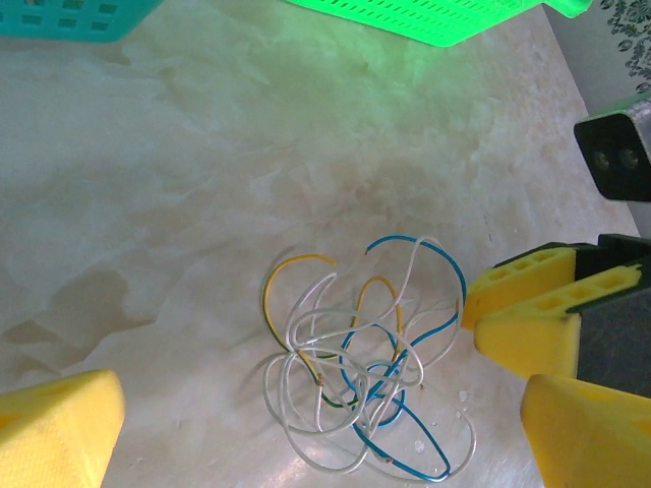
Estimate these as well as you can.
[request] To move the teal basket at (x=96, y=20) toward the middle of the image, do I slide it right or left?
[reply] right
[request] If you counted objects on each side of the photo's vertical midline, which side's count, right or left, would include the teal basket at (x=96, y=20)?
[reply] left
